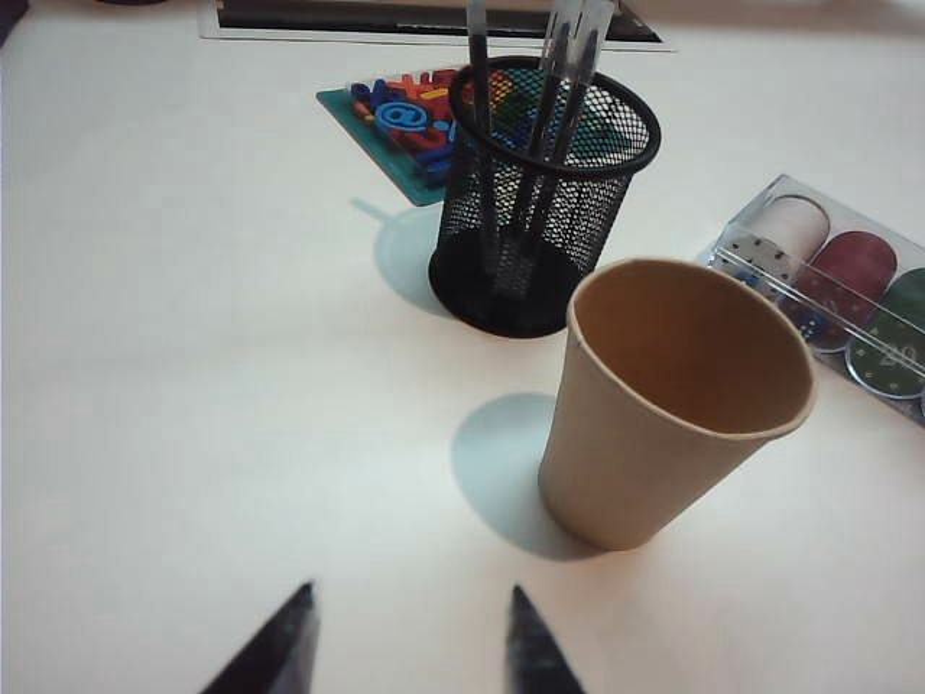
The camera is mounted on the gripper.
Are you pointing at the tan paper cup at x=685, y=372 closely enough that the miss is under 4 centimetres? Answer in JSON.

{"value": false}

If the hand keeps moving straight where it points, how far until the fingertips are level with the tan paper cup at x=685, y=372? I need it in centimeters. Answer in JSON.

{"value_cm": 14.8}

